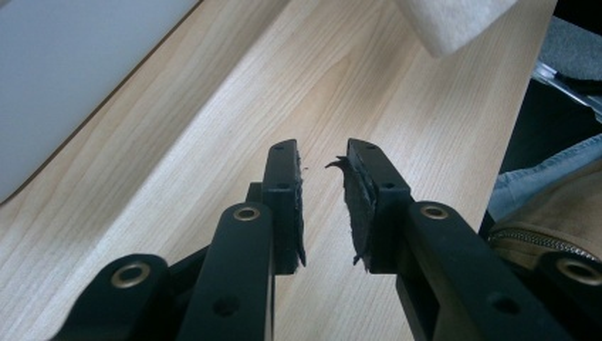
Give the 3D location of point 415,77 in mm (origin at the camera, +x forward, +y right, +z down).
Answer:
(208, 77, -63)

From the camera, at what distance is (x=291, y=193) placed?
2.50 inches

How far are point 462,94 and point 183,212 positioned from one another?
7.62 inches

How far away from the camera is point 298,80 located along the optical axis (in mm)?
193

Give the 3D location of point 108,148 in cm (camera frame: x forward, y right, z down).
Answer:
(16.2, -10.2, -1.2)

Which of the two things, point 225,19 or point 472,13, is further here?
point 225,19

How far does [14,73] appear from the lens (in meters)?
0.111

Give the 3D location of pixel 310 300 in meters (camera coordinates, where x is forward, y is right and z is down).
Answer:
(0.156, 0.005, 0.066)

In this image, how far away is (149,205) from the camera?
6.18 inches

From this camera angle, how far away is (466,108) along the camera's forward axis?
20.8cm

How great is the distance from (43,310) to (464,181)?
0.757 feet

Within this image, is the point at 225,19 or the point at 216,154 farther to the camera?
the point at 225,19

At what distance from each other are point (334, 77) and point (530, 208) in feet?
0.714

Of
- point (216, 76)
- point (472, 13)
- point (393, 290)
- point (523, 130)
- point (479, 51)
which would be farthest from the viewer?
point (523, 130)

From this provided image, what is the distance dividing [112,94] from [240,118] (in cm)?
7.1

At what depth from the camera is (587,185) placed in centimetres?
24.5

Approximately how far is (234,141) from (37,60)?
0.293ft

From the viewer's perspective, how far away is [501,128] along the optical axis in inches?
8.18

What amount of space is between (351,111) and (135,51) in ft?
0.416

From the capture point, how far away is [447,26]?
0.137 meters

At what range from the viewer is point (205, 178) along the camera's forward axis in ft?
0.544

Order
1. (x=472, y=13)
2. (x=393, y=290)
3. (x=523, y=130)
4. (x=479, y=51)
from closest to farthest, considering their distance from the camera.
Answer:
(x=472, y=13) < (x=393, y=290) < (x=479, y=51) < (x=523, y=130)

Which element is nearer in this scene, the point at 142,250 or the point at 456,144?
the point at 142,250
